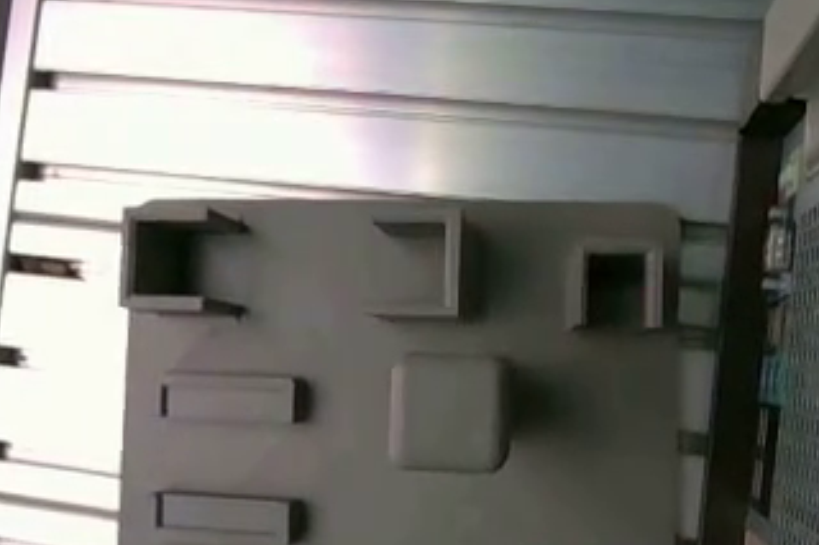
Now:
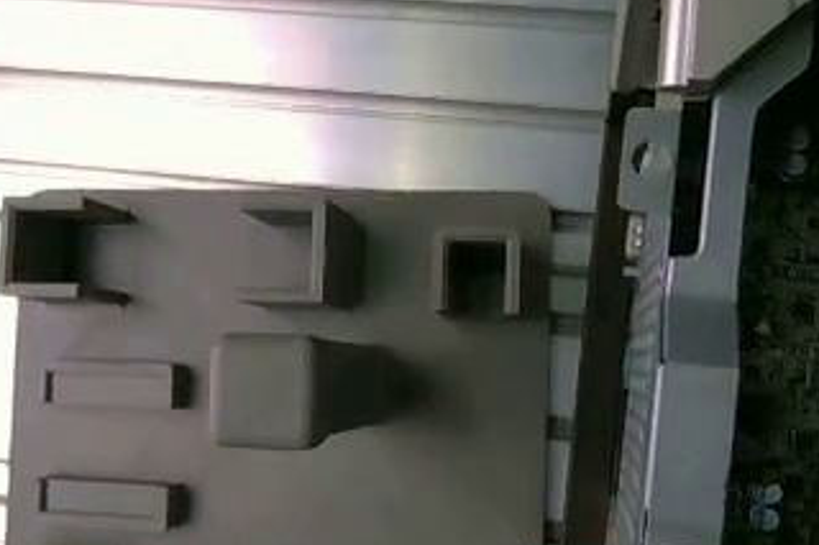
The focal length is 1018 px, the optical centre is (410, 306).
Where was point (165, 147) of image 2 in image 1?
[278, 156]
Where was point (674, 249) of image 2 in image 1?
out of view
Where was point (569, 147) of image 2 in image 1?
[698, 156]
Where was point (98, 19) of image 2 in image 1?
[207, 25]
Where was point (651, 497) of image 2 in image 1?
out of view
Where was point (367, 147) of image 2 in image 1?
[488, 156]
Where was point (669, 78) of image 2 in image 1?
out of view
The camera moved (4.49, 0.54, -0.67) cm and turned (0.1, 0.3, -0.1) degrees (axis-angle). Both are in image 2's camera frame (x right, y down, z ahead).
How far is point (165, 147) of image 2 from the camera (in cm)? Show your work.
In image 1: (278, 156)
Lens distortion: small
Corrected for the turn = (278, 156) rotated by (-0.1, -0.3, 0.1) degrees = (273, 157)
Shift in x = 273 - 165 = 108 px
Pixels from centre = 273 - 410 = -137 px
Depth = (focal length * move right - pixels from centre * move ahead) / shift = (1018 * 4.49 - (-137) * (-0.67)) / 108 = (4570.82 - 91.79) / 108 = 4479.03 / 108 = 41.5 cm
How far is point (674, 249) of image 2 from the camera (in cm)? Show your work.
In image 1: out of view, so can't triangulate
Depth: about 23.3 cm
